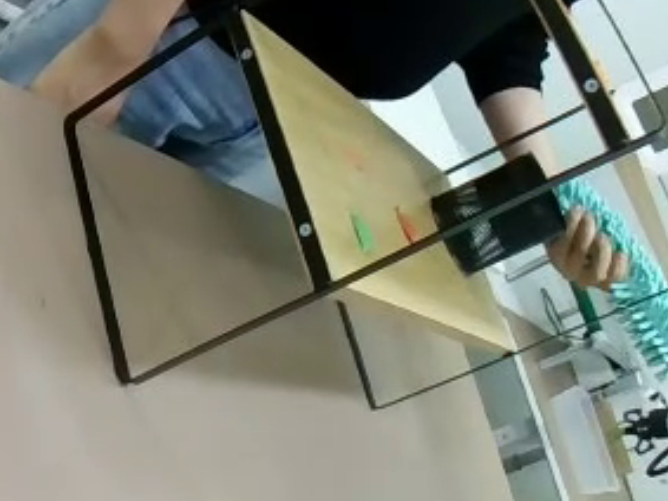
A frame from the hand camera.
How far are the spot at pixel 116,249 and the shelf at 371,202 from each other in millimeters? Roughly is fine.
188
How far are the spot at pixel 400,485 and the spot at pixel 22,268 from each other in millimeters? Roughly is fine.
528
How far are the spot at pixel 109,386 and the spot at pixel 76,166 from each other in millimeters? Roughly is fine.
170
